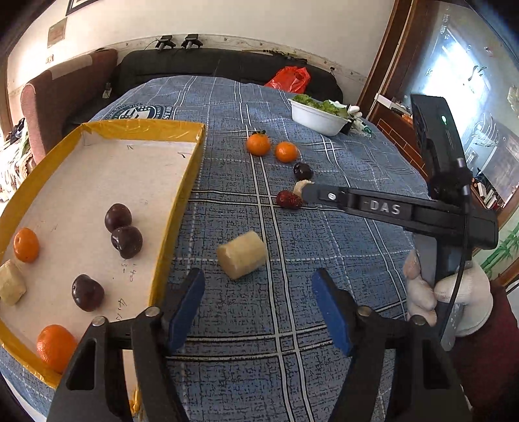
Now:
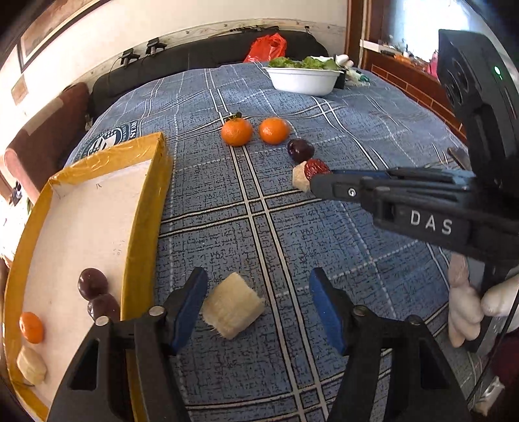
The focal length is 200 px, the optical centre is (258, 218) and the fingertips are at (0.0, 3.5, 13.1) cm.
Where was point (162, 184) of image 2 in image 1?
[197, 165]
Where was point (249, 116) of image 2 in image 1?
[269, 135]
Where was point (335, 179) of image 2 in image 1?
[321, 188]
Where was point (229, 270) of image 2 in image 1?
[239, 235]
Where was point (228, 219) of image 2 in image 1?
[243, 203]
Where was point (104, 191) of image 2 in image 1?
[136, 153]
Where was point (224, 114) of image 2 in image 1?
[249, 128]
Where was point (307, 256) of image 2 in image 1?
[296, 241]
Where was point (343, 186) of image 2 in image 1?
[326, 192]
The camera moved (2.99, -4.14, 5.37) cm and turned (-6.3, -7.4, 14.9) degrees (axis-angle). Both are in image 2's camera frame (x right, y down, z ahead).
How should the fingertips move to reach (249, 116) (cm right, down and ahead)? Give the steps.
Match in image 1: (269, 135)
Lens distortion: small
Without the rotation = (269, 135) rotated by (6.3, 7.4, -14.9) degrees = (270, 104)
Disparity in x = 270 - 249 = 21 px
Pixels from centre = 270 - 258 = 12 px
Depth = (focal length * move right - pixels from centre * move ahead) / disparity = (200 * 2.99 - 12 * 5.37) / 21 = (598 - 64.44) / 21 = 533.56 / 21 = 25.4 cm
Right of the camera ~ -1.2 cm
Down from the camera ~ -14.4 cm
From the fingertips = (right, down, depth) - fingertips = (-1.2, -14.4, 25.4) - (0.0, 3.5, 13.1) = (-1.2, -17.9, 12.3) cm
Would closing now pinch that exact spot? no
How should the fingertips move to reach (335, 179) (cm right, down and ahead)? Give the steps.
Match in image 1: (321, 188)
Lens distortion: small
Without the rotation = (321, 188) rotated by (6.3, 7.4, -14.9) degrees = (339, 143)
Disparity in y = 143 - 179 = -36 px
Pixels from centre = 143 - 218 = -75 px
Depth = (focal length * move down - pixels from centre * move ahead) / disparity = (200 * (-4.14) - (-75) * 5.37) / (-36) = (-828 - (-402.75)) / (-36) = -425.25 / (-36) = 11.8 cm
Right of the camera ~ 4.9 cm
Down from the camera ~ -2.4 cm
From the fingertips = (right, down, depth) - fingertips = (4.9, -2.4, 11.8) - (0.0, 3.5, 13.1) = (4.9, -5.9, -1.3) cm
Would closing now pinch that exact spot? no
